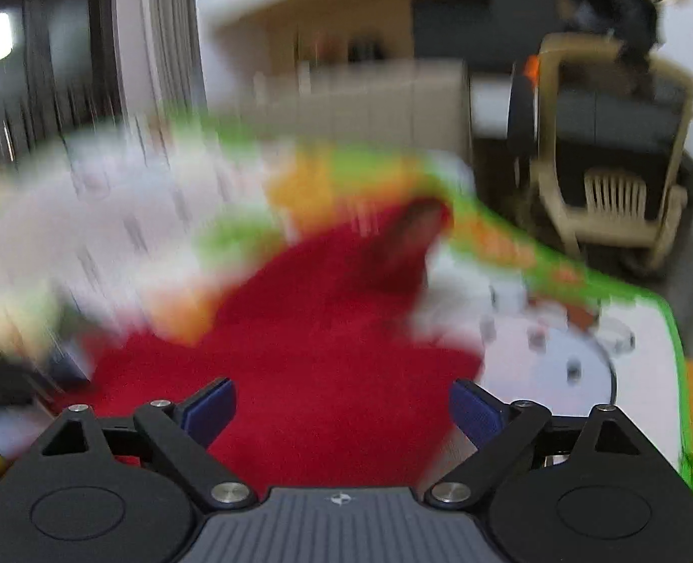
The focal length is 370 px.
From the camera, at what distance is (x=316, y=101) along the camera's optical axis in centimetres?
145.2

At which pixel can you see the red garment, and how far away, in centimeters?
(336, 317), 29.2 centimeters

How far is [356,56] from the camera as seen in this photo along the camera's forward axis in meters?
1.716

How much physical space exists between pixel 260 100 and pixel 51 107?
1604mm

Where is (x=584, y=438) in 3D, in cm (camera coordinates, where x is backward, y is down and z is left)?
(-6.6, 3.4, -5.4)

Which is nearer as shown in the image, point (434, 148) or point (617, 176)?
point (617, 176)

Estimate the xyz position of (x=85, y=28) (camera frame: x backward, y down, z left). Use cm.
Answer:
(-168.9, -180.2, 180.5)

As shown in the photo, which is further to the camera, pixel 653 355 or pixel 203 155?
pixel 203 155

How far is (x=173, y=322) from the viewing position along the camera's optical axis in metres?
0.389

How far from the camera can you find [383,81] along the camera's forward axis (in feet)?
4.174

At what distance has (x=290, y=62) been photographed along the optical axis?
6.510ft

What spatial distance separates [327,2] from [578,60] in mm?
1492

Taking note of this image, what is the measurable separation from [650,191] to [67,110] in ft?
10.022

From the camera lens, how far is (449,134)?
4.060 feet

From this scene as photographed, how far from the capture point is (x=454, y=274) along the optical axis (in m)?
0.430

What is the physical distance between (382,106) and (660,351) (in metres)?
1.287

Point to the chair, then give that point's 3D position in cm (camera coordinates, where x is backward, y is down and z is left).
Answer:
(612,156), at (-76.6, -33.5, -69.8)

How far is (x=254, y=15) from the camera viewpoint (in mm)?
1666

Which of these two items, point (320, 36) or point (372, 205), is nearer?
point (372, 205)
